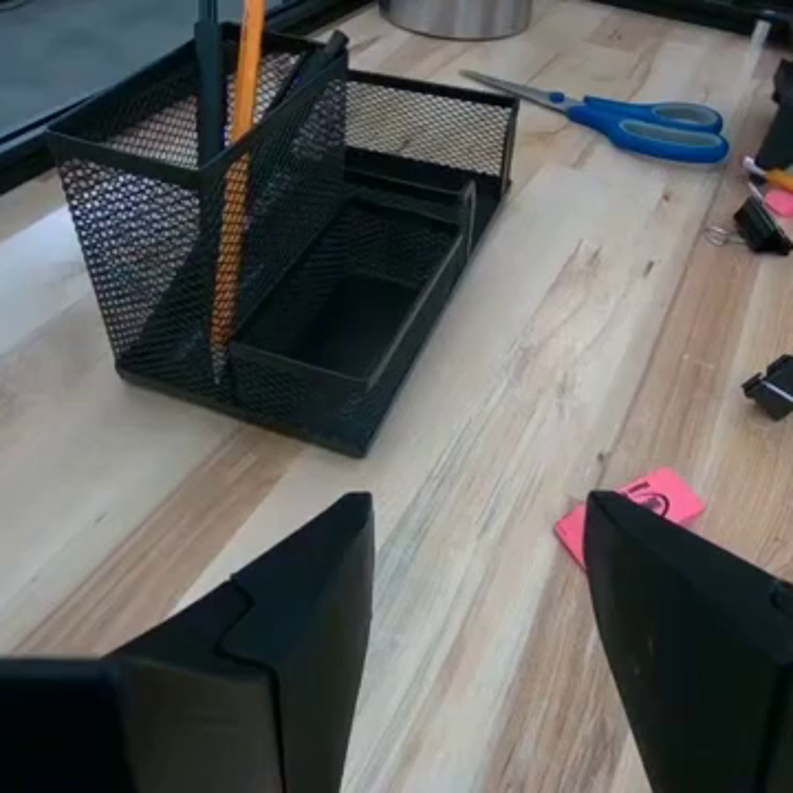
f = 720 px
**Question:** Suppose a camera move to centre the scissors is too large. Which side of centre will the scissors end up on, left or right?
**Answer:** left

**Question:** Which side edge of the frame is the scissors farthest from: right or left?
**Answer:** left

